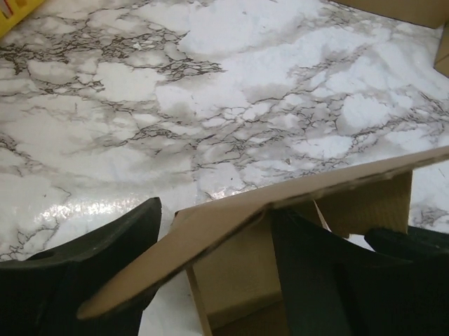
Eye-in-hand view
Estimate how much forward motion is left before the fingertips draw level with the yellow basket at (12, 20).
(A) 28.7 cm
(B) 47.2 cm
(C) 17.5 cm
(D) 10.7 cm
(C) 17.5 cm
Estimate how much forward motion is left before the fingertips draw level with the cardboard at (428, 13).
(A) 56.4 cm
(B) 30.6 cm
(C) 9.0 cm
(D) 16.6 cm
(B) 30.6 cm
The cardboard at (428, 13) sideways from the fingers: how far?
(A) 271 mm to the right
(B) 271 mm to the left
(A) 271 mm to the right
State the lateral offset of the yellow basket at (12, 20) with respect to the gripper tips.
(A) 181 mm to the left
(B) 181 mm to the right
(A) 181 mm to the left
